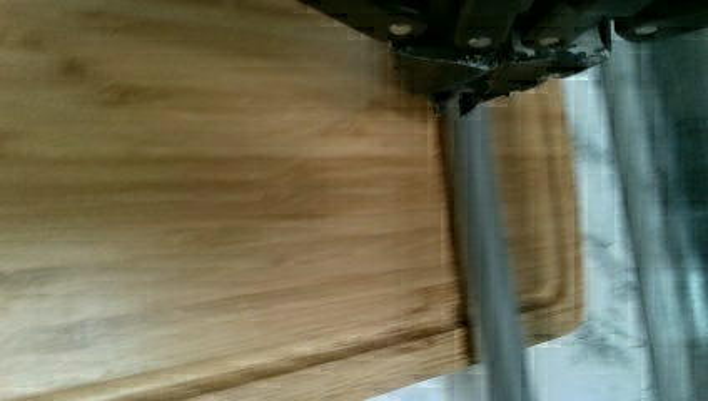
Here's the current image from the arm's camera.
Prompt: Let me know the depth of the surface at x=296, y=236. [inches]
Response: 6.8 in

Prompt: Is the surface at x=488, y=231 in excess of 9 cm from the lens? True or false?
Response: true

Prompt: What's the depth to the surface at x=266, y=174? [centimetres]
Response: 17.0 cm

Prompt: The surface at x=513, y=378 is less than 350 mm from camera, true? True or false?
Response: true

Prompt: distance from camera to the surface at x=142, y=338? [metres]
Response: 0.143 m

